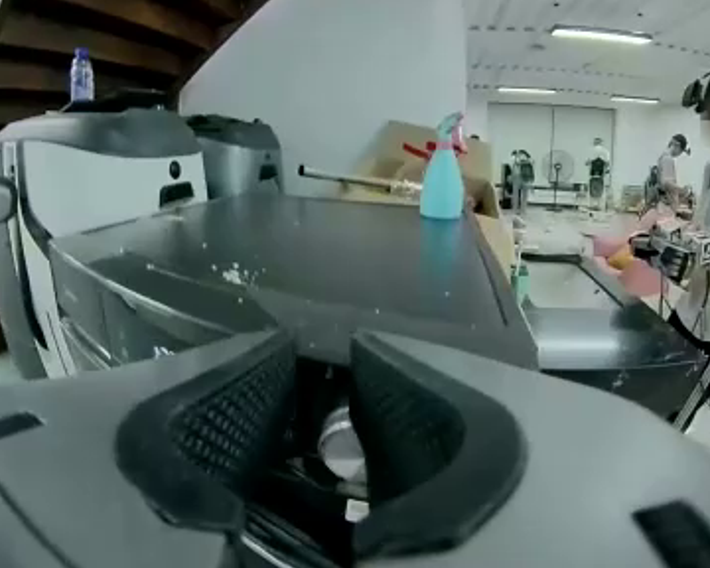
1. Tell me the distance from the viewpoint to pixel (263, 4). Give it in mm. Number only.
1166
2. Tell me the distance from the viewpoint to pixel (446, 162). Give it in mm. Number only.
517
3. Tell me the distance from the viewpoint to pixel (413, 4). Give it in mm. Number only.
1163
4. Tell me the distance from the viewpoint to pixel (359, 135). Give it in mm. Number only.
1528
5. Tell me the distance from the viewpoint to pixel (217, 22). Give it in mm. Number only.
1210
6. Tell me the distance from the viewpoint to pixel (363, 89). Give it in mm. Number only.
1406
